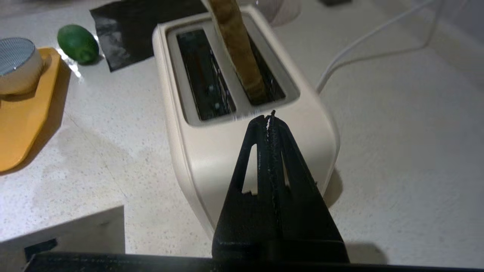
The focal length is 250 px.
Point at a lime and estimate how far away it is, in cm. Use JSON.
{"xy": [78, 44], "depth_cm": 45.6}
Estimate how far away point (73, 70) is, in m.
0.492
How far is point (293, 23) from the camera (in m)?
0.532
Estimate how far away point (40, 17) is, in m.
0.586
